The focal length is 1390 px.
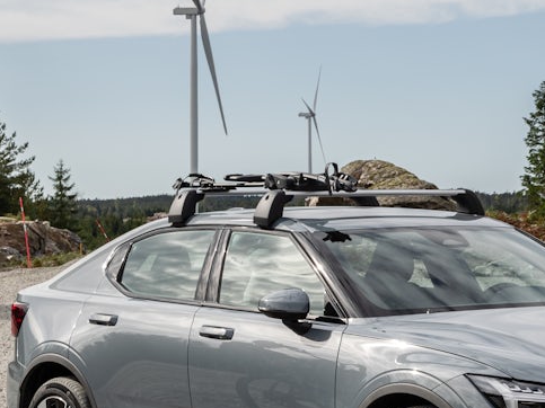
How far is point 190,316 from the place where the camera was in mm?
6989

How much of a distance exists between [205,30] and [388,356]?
3776cm

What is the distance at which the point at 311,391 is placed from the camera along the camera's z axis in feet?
20.3

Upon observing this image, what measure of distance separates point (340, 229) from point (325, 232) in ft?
0.29

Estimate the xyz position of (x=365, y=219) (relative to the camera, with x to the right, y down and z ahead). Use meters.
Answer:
(0.47, 0.08, 7.06)

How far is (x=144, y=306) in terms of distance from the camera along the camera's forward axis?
24.0 feet

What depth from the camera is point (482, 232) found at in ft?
23.8

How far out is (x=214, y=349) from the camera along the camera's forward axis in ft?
22.0

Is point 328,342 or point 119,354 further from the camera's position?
point 119,354

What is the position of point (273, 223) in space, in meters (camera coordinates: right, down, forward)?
(0.01, 0.10, 7.03)

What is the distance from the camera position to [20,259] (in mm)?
39479

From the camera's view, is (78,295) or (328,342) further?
(78,295)

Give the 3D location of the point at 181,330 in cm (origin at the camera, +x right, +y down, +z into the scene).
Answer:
(-46, 64, 694)

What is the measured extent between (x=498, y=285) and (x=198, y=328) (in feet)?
4.87

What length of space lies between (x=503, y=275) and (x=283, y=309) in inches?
52.2

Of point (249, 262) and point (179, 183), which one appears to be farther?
point (179, 183)

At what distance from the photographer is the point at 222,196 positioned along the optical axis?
7.53 meters

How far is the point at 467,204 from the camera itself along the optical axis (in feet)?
26.4

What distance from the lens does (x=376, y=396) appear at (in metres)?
5.82

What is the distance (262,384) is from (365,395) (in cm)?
70

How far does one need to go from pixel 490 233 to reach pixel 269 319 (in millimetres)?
1427
